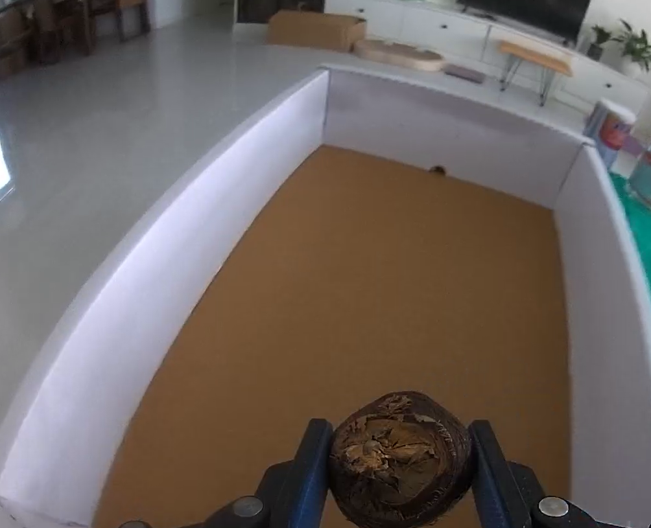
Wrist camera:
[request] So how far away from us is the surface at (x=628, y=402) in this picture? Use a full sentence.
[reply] The surface at (x=628, y=402) sits 16.8 cm from the camera.
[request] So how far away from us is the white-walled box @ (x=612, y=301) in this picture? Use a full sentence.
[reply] The white-walled box @ (x=612, y=301) sits 22.4 cm from the camera.
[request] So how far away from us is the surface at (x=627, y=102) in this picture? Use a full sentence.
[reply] The surface at (x=627, y=102) sits 205.4 cm from the camera.
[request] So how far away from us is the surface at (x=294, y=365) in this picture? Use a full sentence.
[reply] The surface at (x=294, y=365) sits 26.0 cm from the camera.
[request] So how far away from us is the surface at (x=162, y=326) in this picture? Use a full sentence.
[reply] The surface at (x=162, y=326) sits 24.8 cm from the camera.
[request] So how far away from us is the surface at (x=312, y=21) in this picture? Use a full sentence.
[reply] The surface at (x=312, y=21) sits 238.9 cm from the camera.
